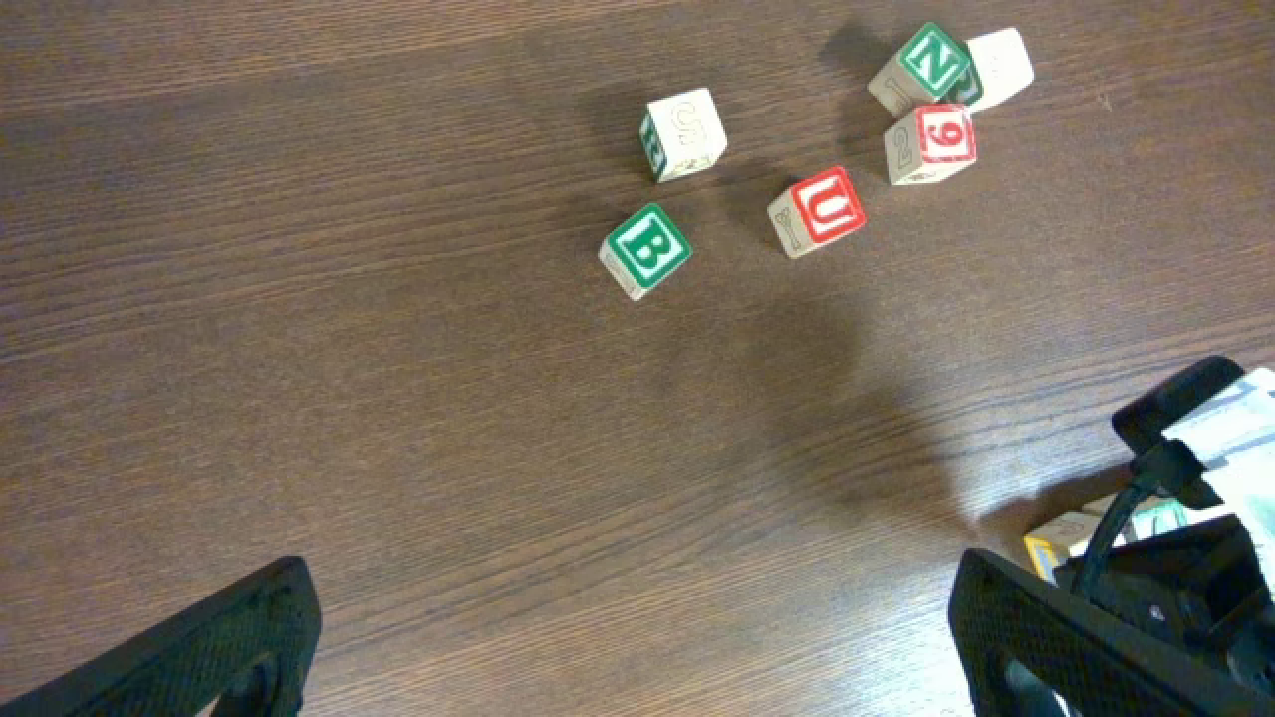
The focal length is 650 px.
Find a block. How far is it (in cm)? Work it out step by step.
Location: (684, 132)
Opposite edges: (643, 147), (720, 121)
Size in the image = sqrt((720 - 643)^2 + (147 - 121)^2) = 81 px
Physical size ≈ 3.9 cm
Depth = focal length * physical size / size in the image = 650 * 3.9 / 81 = 31.3 cm
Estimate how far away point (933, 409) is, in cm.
33.9
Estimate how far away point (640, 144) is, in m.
0.326
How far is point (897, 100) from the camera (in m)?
0.338
